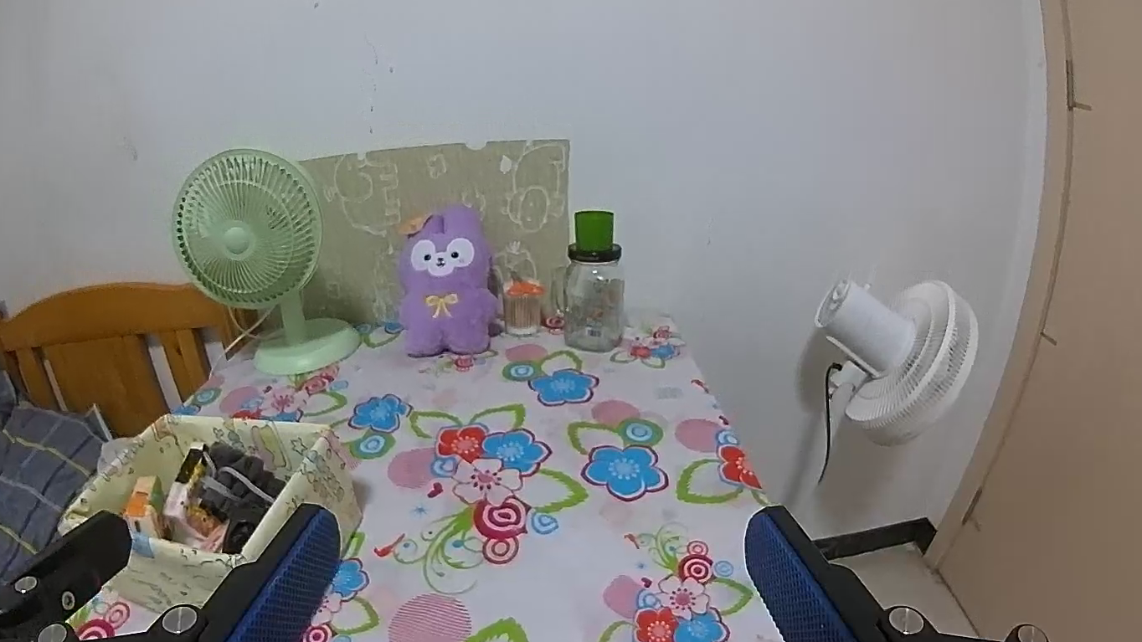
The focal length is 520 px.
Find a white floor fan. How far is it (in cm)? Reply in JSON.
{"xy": [896, 362], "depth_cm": 66.8}
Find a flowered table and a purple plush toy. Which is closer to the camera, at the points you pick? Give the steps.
Flowered table: pixel (545, 462), depth: about 49.0 cm
Purple plush toy: pixel (447, 285), depth: about 69.4 cm
Depths: 49.0 < 69.4
Closer: flowered table
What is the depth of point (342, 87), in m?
0.670
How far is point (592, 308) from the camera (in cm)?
68.6
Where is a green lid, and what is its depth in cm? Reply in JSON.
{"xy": [594, 232], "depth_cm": 64.7}
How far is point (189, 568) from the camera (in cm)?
25.1
